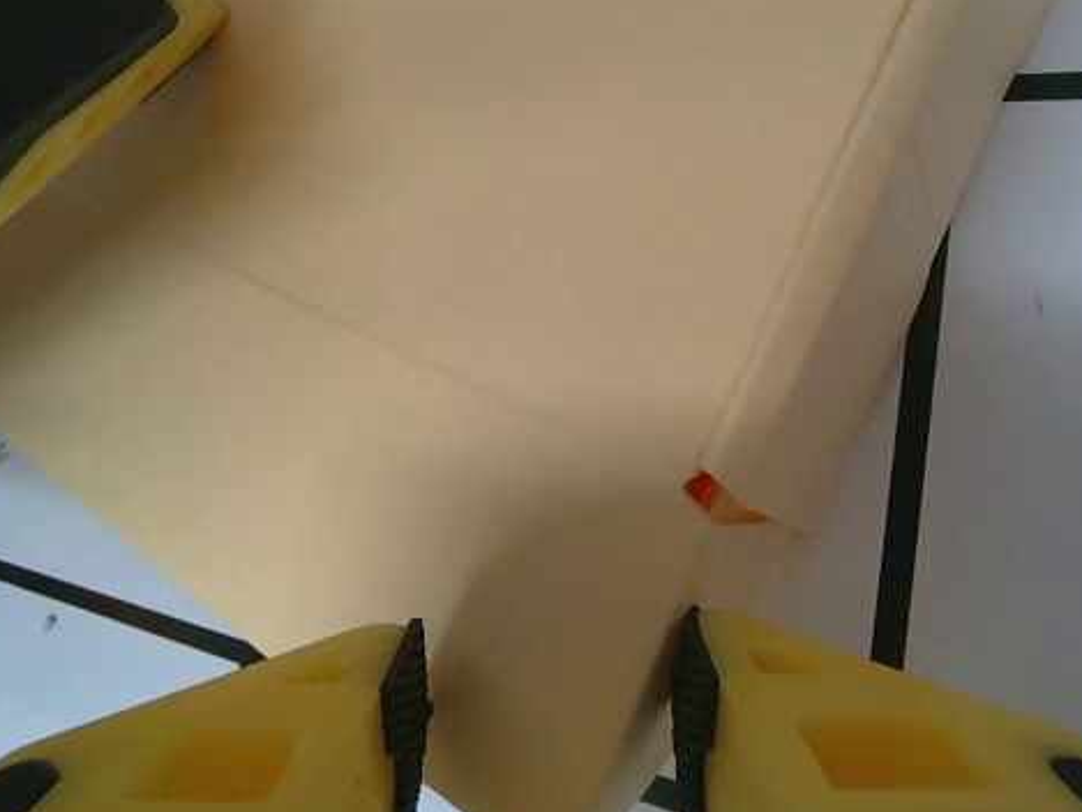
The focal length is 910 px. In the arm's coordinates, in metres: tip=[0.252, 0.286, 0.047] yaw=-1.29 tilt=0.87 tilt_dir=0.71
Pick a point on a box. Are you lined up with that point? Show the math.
Box: at (527, 185)
Where the gripper would land, going straight down: (545, 668)
Offset right in the image ≈ 0.002 m
Offset up in the image ≈ 0.053 m
Image right, in the arm's axes = (cos(yaw), sin(yaw)) = (cos(-1.29), sin(-1.29)) = (0.277, -0.961)
Image up, in the arm's axes = (-sin(yaw), cos(yaw)) = (0.961, 0.277)
Move = offset right × image right + offset up × image up = 0.002 × (0.277, -0.961) + 0.053 × (0.961, 0.277) = (0.051, 0.013) m
New position = tip + move = (0.252, 0.286) + (0.051, 0.013) = (0.303, 0.299) m
Distance to move = √(0.051² + 0.013²) = 0.053 m
Lined up (within 0.02 m)? 0.053 ≥ 0.02, so no
